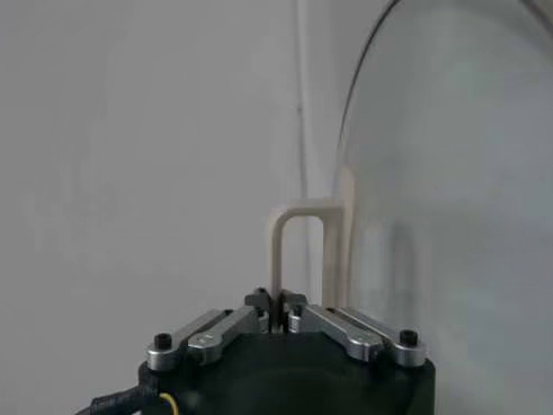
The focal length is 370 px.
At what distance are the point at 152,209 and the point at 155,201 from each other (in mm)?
13

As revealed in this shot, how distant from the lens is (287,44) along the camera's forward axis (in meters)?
0.516

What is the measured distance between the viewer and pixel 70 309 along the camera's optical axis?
0.528 m

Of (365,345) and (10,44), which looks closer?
(365,345)

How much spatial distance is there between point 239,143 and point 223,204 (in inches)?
3.54

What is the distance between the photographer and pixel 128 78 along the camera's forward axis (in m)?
0.498

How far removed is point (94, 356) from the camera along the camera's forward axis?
540 mm

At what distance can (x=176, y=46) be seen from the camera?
50.0cm

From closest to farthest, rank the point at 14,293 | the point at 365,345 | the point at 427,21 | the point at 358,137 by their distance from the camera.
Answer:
the point at 365,345 → the point at 427,21 → the point at 358,137 → the point at 14,293

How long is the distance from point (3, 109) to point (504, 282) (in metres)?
0.594

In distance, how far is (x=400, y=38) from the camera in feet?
0.677

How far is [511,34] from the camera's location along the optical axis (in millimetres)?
132

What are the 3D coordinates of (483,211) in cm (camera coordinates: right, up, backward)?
(8.3, -0.2, -15.3)

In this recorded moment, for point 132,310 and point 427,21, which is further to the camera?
point 132,310

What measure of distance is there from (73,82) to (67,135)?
0.238 feet

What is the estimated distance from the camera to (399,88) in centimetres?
21.5

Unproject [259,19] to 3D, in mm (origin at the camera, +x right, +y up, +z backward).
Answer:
(-24, 257, -508)

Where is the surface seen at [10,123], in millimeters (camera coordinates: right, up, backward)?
(-367, 116, -486)

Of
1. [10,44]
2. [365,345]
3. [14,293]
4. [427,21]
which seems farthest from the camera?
[14,293]

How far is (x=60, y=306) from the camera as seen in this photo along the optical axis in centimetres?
52.5

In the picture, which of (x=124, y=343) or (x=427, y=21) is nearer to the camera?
(x=427, y=21)

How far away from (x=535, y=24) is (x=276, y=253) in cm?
16.1

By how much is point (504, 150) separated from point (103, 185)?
49.7 centimetres
